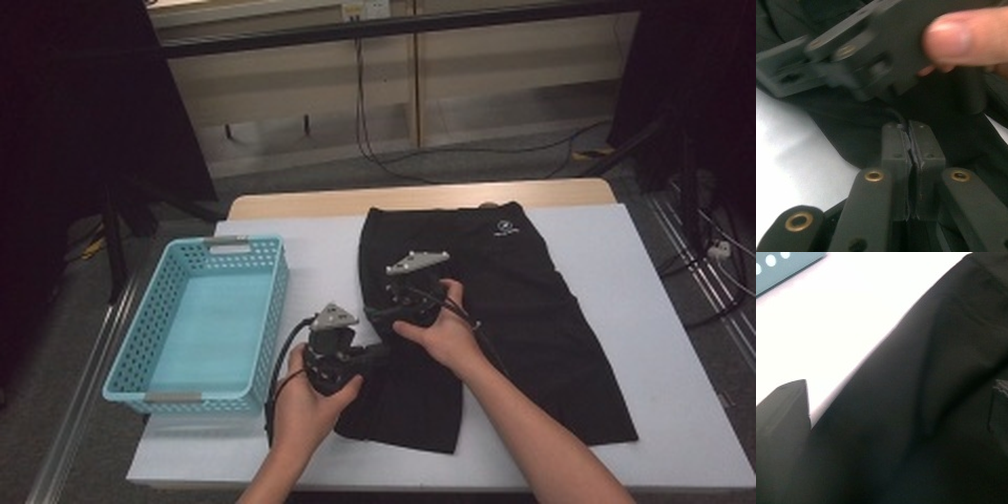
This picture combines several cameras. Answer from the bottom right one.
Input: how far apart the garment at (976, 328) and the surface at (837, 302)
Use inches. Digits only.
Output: 4.4
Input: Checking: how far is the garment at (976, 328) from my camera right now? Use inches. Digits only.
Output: 6.7
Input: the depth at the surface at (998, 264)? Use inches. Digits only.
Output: 8.2
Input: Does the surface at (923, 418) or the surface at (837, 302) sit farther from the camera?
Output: surface at (837, 302)
